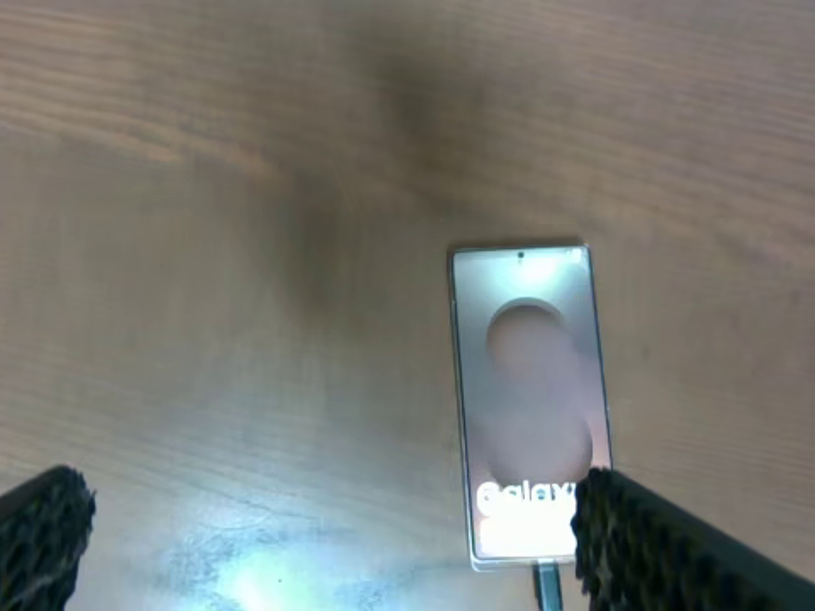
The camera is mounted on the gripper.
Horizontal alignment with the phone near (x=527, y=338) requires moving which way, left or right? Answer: Right, as far as I can tell.
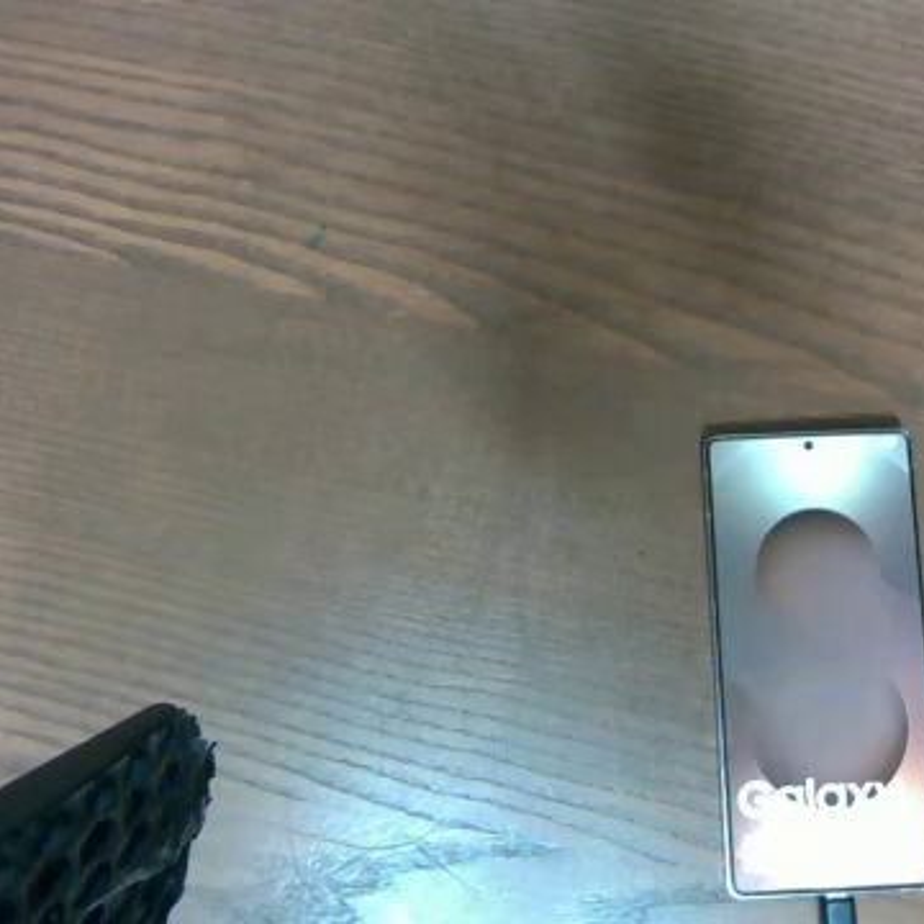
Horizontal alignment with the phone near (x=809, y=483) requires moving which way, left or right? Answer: Right, as far as I can tell.
